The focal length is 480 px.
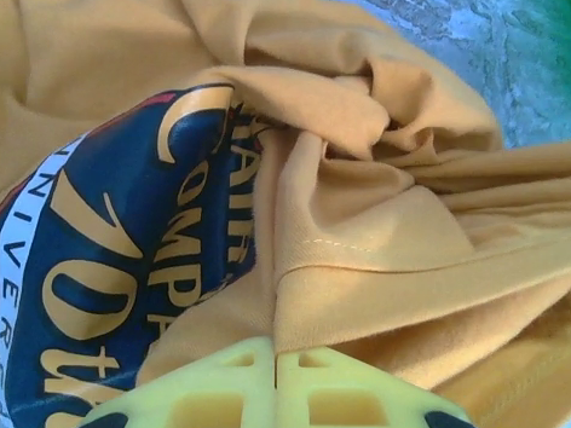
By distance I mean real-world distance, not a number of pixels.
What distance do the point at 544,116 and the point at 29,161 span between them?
408mm

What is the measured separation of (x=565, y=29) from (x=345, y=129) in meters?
0.437

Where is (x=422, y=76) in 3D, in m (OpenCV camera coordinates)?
(0.050, -0.050, 0.173)

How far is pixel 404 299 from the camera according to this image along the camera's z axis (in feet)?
0.340

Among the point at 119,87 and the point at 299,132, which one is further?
the point at 119,87

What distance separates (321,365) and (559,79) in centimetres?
46.6

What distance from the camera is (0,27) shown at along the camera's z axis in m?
0.204

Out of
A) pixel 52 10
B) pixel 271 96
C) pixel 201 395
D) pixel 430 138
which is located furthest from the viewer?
pixel 52 10

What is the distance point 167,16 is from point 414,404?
0.709ft

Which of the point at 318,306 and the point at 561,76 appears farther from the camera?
the point at 561,76

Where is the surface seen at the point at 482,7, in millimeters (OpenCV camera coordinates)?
(175, -184, 418)

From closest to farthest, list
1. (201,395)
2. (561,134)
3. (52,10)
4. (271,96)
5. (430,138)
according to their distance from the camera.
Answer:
(201,395)
(271,96)
(430,138)
(52,10)
(561,134)

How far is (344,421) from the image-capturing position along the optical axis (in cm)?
7.4

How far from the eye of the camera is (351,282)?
103 mm

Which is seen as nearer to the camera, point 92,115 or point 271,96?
point 271,96

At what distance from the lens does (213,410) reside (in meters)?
0.073

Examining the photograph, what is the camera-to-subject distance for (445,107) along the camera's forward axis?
17.7 cm

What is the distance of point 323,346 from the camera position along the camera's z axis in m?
0.088

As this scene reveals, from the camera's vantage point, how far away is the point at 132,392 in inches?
2.75

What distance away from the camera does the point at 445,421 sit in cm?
6.3

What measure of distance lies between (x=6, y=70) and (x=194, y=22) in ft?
0.293

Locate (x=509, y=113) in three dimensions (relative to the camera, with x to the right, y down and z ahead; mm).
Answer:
(187, -85, 398)
